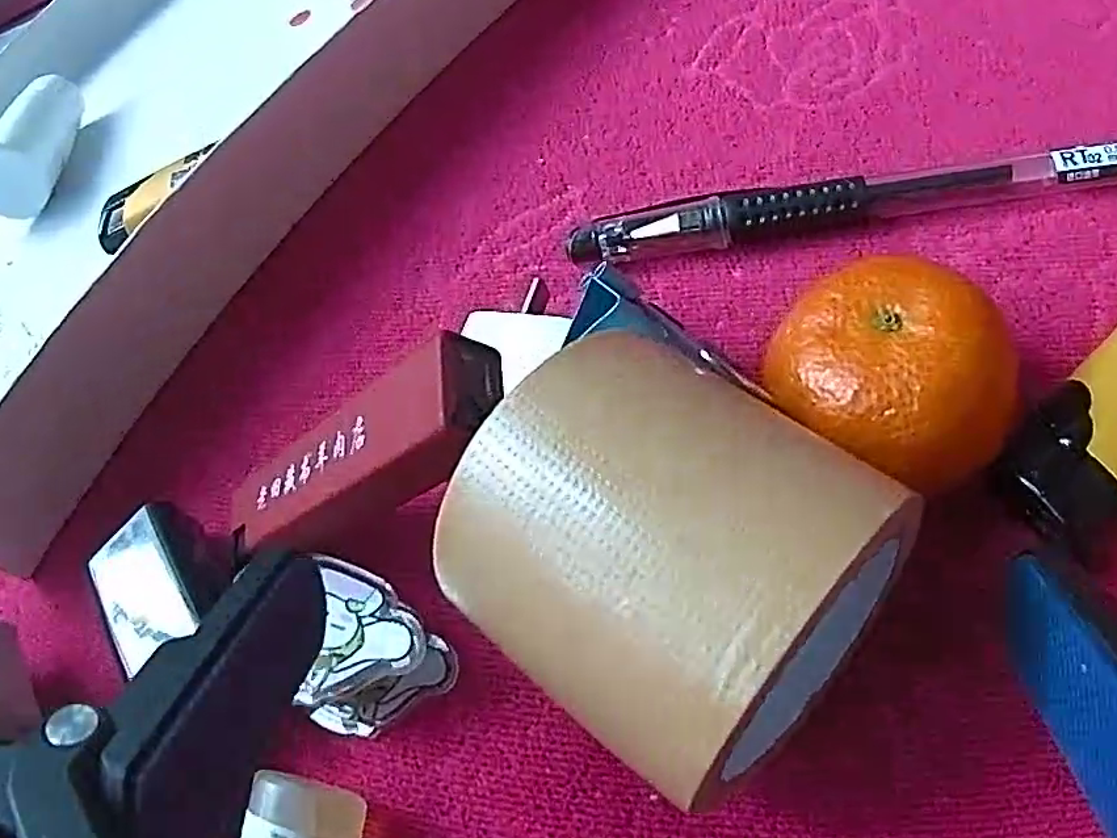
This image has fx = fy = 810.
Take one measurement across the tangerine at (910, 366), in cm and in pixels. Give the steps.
True size ≈ 3.9 cm
Edge pixels: (796, 297), (1011, 428)
Apparent size = √((1011 - 796)² + (428 - 297)²) = 252 px
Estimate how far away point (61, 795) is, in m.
0.050
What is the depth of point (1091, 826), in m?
0.091
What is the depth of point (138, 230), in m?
0.161
